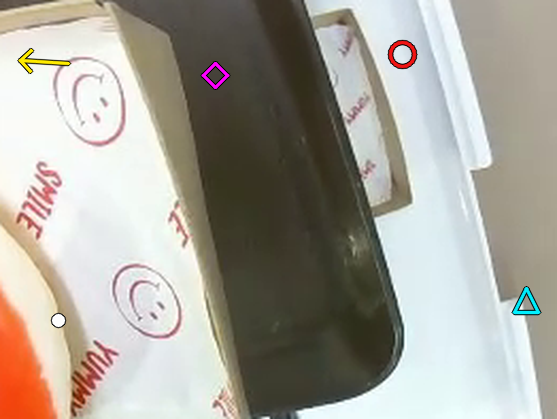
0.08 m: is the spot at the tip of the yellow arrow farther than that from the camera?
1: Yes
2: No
1: Yes
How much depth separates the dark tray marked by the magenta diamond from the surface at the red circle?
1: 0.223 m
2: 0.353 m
1: 0.223 m
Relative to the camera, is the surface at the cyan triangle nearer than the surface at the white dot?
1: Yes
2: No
2: No
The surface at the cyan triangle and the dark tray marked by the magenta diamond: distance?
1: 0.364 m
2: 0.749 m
1: 0.364 m
